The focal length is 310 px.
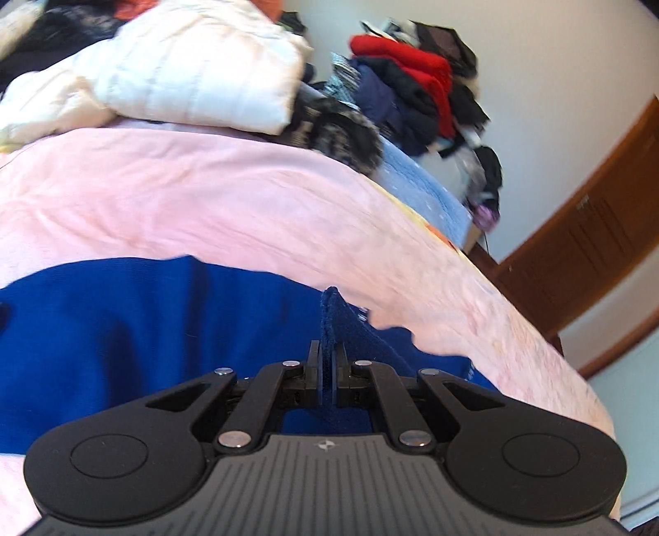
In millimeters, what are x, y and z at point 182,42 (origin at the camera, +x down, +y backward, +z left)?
(-304, -286, 187)

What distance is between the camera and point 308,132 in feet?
1.642

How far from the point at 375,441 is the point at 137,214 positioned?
26.5cm

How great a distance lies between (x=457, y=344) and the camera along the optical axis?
351mm

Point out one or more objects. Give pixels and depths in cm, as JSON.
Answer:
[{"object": "brown door", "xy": [585, 256], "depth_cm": 172.8}, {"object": "pink bedspread", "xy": [206, 198], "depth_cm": 28.3}, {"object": "white padded jacket", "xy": [185, 78], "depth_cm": 29.9}, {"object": "small royal-blue knit garment", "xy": [136, 326], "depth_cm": 16.7}]

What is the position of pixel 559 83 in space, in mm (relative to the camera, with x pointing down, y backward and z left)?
(-1244, -1277, -1521)

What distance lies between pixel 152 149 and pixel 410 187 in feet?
1.819

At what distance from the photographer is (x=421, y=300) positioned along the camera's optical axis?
0.364m

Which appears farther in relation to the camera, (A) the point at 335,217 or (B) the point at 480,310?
(B) the point at 480,310

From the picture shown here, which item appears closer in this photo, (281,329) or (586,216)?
(281,329)

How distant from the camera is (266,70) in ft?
1.124

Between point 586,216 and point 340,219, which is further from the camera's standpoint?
point 586,216

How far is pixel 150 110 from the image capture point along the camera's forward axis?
1.016ft

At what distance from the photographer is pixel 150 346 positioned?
0.167 meters

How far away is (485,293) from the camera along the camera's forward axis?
0.497 meters

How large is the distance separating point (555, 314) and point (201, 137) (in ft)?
8.953

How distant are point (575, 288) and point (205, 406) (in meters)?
2.712

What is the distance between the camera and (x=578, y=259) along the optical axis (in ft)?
5.813
